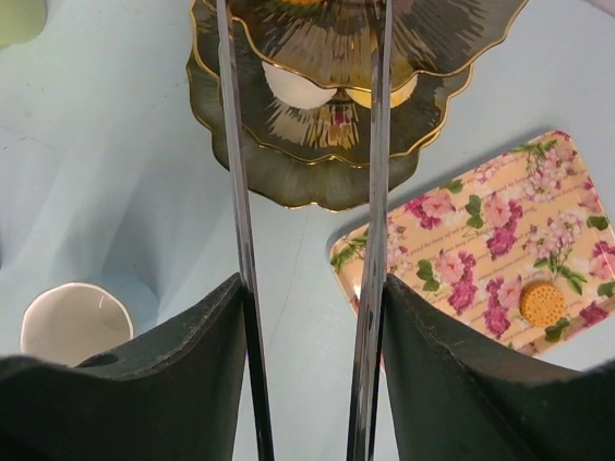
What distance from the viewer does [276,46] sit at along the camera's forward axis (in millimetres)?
191

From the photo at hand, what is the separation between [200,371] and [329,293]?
36.6 centimetres

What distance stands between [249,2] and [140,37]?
0.920 ft

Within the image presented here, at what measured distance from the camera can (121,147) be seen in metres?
0.425

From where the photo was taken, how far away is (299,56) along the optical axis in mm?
192

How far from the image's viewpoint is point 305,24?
0.198 metres

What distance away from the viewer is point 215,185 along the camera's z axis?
0.433 meters

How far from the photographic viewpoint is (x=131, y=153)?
1.397 feet

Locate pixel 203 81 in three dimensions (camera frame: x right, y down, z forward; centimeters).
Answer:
(-9.6, -13.8, 39.5)

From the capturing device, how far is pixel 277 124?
404 mm

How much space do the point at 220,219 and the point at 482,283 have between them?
28.6cm

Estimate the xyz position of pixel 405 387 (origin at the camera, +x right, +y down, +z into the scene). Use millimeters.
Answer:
(24, 38, 102)

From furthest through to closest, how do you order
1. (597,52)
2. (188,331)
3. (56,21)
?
(597,52)
(56,21)
(188,331)

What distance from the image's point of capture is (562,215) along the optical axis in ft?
1.514

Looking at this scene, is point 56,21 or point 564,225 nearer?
point 56,21

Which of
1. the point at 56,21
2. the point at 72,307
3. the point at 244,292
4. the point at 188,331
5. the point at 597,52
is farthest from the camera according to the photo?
the point at 597,52

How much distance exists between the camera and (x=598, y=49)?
0.461 metres

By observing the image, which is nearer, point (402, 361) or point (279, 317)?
point (402, 361)

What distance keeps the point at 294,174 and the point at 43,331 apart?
0.250m

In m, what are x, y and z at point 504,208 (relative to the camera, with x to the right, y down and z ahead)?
(0.213, -0.024, 0.455)

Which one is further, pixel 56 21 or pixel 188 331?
pixel 56 21

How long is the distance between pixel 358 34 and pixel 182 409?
18.2 cm

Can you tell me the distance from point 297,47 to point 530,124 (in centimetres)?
36.4
